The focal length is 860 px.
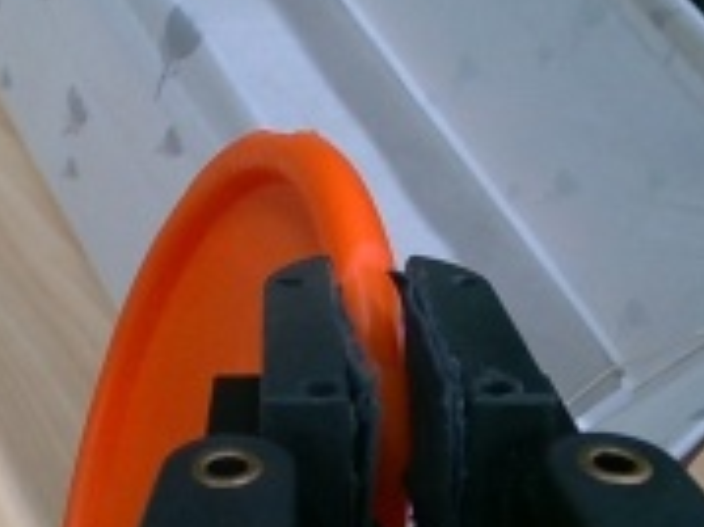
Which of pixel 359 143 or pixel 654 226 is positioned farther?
pixel 359 143

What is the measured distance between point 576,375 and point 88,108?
0.33 meters

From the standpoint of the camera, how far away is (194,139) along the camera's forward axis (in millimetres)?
313

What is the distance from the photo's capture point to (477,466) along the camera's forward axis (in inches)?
3.21

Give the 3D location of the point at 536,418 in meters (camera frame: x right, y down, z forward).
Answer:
(0.017, 0.015, 0.082)

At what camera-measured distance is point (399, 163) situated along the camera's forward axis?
57.3cm

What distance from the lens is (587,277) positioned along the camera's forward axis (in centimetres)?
55.7

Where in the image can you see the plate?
(237,367)

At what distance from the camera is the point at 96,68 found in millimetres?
358

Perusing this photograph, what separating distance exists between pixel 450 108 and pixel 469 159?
38 millimetres

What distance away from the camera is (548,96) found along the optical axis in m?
0.54

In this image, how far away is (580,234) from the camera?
0.55 metres

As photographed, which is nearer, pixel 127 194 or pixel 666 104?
pixel 127 194

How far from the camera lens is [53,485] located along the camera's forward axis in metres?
0.39

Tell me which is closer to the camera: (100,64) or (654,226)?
(100,64)

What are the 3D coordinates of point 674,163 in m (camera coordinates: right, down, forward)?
(0.179, -0.056, 0.488)

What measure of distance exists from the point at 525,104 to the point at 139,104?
29.0 centimetres

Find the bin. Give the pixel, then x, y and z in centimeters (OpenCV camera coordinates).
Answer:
(493,49), at (9.0, -13.7, 55.2)

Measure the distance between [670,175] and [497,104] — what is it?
0.12m
